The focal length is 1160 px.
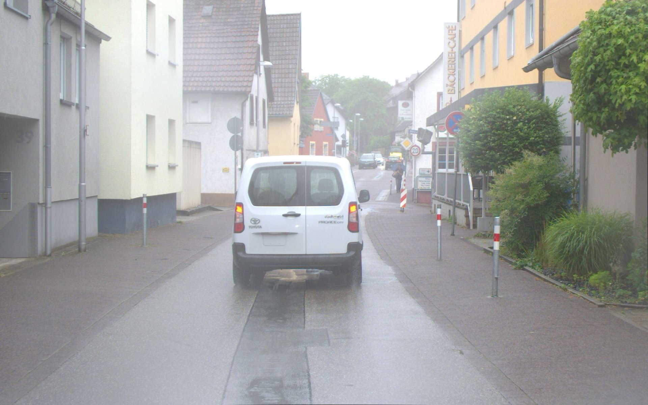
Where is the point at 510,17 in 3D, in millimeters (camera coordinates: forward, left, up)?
(34808, -5676, 5398)

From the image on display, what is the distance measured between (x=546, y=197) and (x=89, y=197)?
8269mm

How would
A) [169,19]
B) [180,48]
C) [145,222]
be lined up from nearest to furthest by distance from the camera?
[145,222]
[169,19]
[180,48]

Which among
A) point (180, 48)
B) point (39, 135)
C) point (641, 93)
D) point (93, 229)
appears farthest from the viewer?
point (180, 48)

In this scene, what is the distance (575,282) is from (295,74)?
53705 millimetres

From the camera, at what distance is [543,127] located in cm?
2524

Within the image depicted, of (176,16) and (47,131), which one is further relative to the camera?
(176,16)

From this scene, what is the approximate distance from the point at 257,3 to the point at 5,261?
1409 inches

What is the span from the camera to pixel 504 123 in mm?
25424

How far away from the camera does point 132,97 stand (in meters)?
26.5

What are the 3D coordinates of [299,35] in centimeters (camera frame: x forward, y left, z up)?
(7004, 137, 977)

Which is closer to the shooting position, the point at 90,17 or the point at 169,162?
the point at 90,17

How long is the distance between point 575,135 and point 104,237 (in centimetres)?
1094

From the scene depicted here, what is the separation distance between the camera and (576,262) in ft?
52.5

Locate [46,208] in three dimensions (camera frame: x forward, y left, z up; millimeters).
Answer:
(19919, 4743, -177)

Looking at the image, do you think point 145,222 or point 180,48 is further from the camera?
point 180,48

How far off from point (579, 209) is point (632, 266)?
3467 millimetres

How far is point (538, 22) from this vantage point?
97.5 ft

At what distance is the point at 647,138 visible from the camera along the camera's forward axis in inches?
542

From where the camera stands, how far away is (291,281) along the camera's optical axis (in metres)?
15.0

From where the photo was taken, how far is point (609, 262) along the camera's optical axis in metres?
15.8

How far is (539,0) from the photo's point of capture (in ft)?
97.4

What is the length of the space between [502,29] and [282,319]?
2319 centimetres
